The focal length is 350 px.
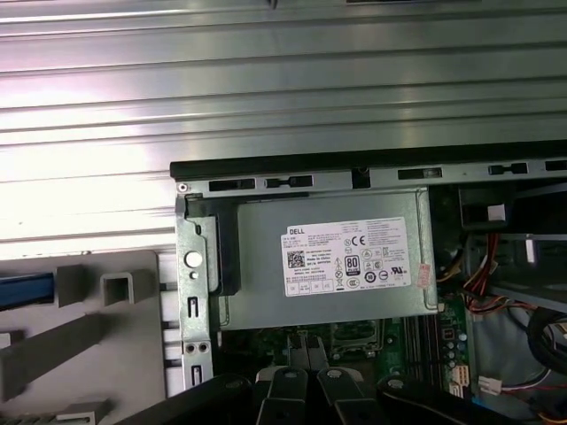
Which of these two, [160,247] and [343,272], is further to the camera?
[160,247]

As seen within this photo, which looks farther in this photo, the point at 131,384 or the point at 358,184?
the point at 131,384

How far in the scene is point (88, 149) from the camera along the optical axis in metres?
0.373

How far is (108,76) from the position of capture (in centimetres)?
37.8

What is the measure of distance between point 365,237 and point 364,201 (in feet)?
0.073

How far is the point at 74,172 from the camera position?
0.371 metres

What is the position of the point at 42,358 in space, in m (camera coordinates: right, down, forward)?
(-0.184, 0.108, 0.265)

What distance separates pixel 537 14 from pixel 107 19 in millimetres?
481

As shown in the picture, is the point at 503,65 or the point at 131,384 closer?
the point at 131,384

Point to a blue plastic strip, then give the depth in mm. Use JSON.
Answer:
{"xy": [26, 290], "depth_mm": 289}

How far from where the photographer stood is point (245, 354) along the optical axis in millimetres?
346

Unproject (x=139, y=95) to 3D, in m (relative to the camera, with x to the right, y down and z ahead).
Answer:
(-0.156, -0.132, 0.377)

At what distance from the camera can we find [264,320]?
211 mm

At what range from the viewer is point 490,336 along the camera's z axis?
366 mm

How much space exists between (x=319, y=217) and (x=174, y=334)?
23.6 centimetres

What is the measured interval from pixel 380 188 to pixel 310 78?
0.222 metres

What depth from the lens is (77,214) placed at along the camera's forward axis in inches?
14.54

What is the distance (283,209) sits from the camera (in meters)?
0.214
